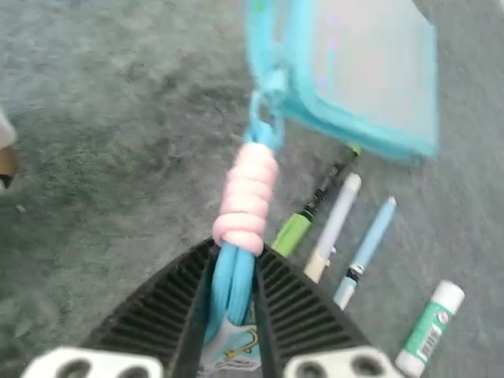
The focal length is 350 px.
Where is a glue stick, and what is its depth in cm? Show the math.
Location: (412, 360)
Edge pixels: (417, 322), (441, 336)
Apparent size = √((441 − 417)² + (336 − 322)²) = 28 px
Real size ≈ 2.1 cm
Distance from the camera = focal length × real size / apparent size = 350 × 2.1 / 28 = 26.2 cm
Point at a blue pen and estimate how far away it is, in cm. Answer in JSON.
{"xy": [376, 230], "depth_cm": 29.6}
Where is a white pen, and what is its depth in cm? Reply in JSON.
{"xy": [319, 259], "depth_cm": 27.3}
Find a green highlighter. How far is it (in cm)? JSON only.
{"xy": [294, 228], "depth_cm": 27.1}
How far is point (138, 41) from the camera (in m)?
0.274
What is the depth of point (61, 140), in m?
0.246
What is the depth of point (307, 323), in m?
0.091
